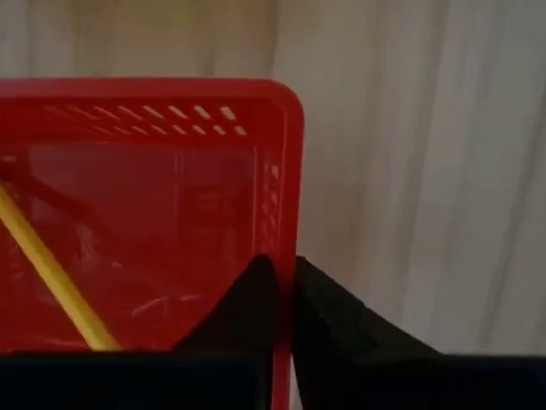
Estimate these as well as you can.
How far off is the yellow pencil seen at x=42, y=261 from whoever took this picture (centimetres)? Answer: 12.8 cm.
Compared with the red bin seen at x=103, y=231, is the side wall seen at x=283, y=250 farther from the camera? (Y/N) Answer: N.
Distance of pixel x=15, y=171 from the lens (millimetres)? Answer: 136 mm.
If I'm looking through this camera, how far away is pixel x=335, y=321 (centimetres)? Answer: 7.0 cm.
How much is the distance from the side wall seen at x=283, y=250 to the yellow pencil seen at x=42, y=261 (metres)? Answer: 0.091 m.
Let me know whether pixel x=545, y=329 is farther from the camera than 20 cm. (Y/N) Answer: N.
